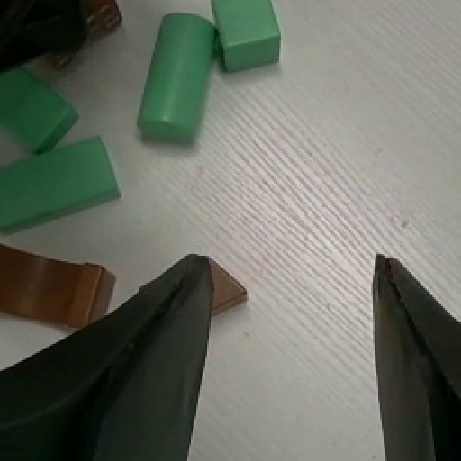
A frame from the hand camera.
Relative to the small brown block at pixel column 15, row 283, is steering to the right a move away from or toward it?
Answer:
away from
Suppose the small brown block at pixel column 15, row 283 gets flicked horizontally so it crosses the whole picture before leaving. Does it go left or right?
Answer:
right
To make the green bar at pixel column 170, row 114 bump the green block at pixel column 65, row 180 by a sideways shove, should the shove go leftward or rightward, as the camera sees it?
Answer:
leftward
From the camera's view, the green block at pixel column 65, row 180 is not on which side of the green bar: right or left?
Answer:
right
